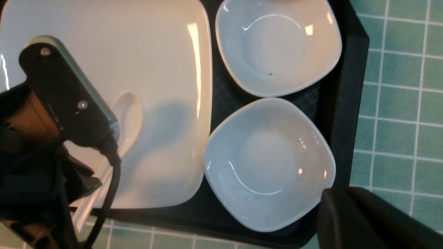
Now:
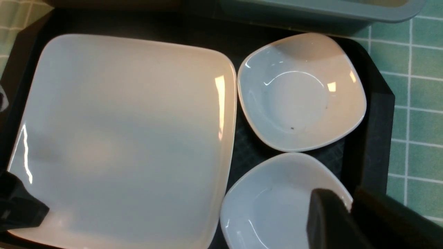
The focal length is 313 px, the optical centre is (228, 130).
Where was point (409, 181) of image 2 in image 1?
[379, 122]
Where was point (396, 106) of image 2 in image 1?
[371, 49]
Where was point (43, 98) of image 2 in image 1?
[14, 48]
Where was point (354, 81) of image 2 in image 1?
[331, 23]
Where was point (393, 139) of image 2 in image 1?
[366, 82]
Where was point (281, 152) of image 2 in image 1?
[259, 97]
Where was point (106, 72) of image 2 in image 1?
[78, 19]
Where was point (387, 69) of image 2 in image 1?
[364, 11]
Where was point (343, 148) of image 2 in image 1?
[318, 93]
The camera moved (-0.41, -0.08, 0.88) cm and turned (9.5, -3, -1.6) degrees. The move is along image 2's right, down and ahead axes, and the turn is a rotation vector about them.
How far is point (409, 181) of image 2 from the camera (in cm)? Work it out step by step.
Match in image 1: (379, 122)
Lens distortion: small
Corrected for the turn = (379, 122) rotated by (-9.5, 3, 1.6) degrees = (401, 179)
Parallax in x = 401 - 409 = -8 px, too small to triangulate
Estimated depth: about 34.6 cm
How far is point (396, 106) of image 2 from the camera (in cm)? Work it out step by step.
Match in image 1: (371, 49)
Lens distortion: small
Corrected for the turn = (371, 49) rotated by (-9.5, 3, 1.6) degrees = (389, 105)
Parallax in x = 389 - 396 = -7 px, too small to triangulate
Estimated depth: about 36.5 cm
